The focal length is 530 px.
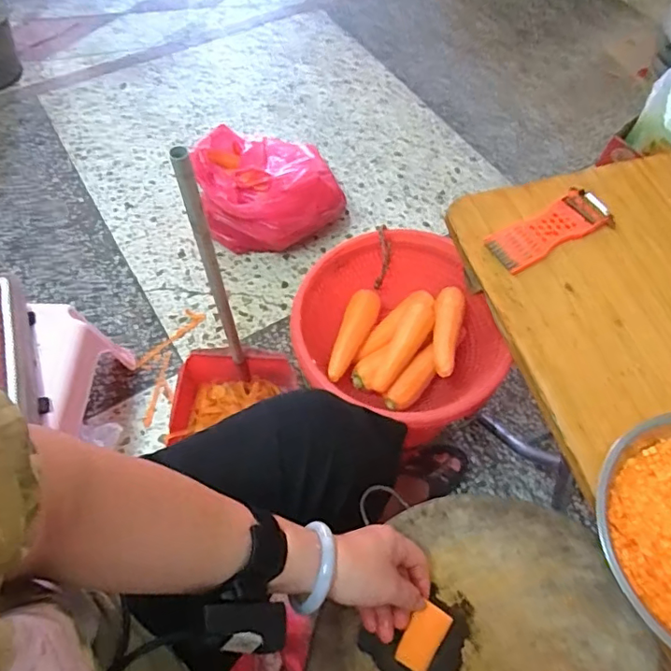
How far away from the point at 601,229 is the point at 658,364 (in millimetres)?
183

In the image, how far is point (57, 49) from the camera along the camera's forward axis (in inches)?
70.12

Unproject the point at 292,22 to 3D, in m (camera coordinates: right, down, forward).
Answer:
(-0.157, -1.126, 1.917)

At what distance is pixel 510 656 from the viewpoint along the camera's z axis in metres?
0.51

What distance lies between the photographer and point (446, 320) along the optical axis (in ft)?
2.93

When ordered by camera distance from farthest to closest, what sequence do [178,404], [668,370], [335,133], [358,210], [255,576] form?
[335,133]
[358,210]
[178,404]
[668,370]
[255,576]

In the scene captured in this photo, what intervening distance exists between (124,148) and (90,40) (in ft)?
1.81

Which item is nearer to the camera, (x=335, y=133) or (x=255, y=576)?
(x=255, y=576)

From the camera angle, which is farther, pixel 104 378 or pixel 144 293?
pixel 144 293

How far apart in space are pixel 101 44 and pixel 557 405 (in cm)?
190.3

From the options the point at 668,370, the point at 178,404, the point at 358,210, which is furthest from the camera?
the point at 358,210

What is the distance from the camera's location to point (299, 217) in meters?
1.28

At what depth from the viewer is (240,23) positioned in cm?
192.2

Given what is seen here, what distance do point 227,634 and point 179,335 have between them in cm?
94.5

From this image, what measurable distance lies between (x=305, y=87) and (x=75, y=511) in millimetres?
1701

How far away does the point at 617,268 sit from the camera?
651mm

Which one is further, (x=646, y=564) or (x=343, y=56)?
(x=343, y=56)

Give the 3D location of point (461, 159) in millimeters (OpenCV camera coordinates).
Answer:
(380, -532, 1609)

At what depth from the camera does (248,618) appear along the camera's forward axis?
1.286 feet

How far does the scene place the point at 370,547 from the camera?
1.534 ft

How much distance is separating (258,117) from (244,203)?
1.954 ft

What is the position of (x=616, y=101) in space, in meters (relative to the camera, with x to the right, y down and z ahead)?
(0.880, -0.734, 1.668)

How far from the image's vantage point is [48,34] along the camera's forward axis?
183.5 cm
